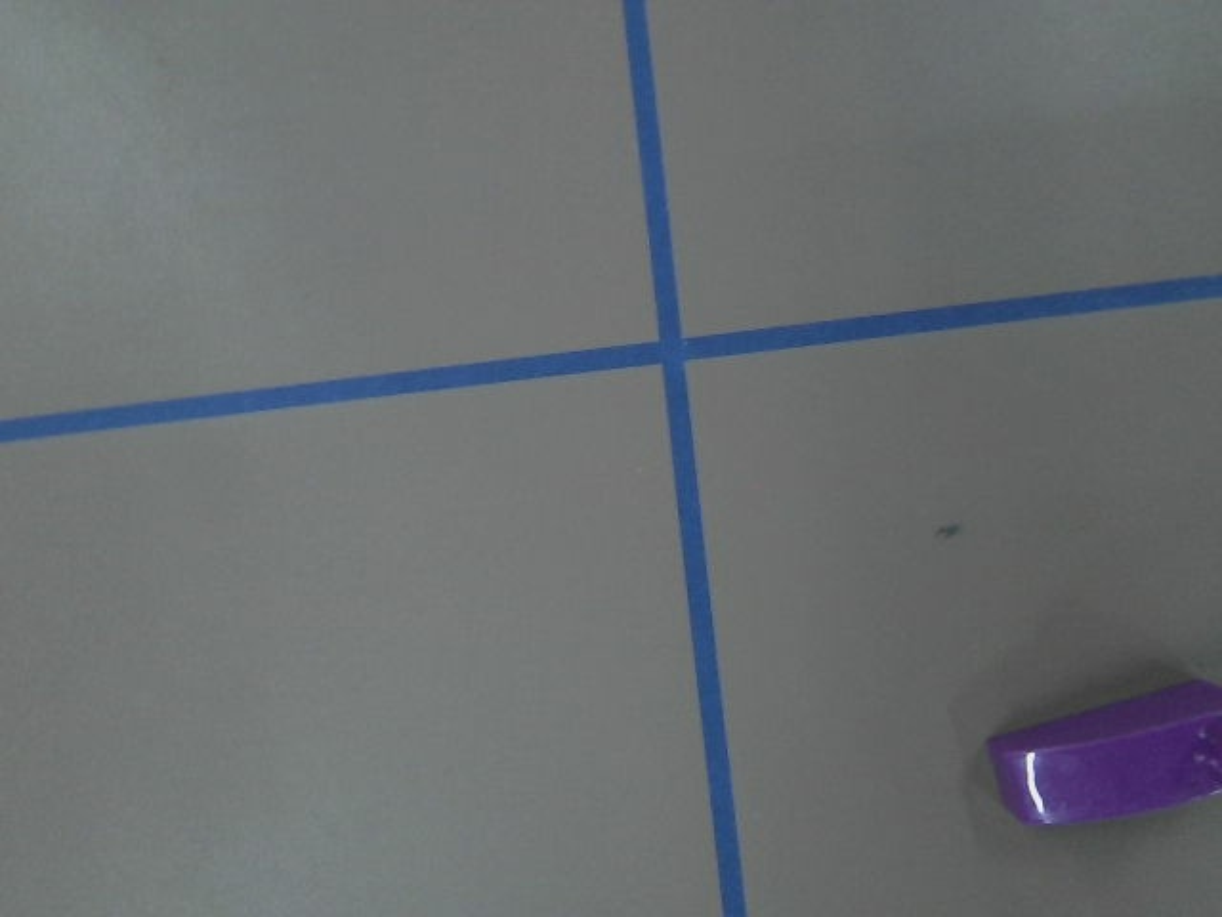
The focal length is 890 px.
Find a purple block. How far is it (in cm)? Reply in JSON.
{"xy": [1135, 755], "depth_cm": 35.2}
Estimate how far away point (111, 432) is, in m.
0.393
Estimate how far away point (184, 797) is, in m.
0.387
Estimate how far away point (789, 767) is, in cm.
38.5
